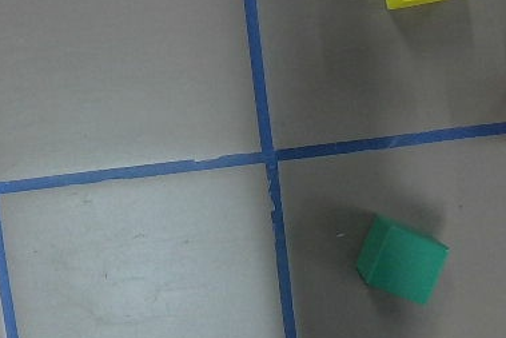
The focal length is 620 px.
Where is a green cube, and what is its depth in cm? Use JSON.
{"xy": [399, 261], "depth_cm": 47.4}
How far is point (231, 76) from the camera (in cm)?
51.4
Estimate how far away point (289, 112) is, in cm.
51.6
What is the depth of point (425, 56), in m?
0.508
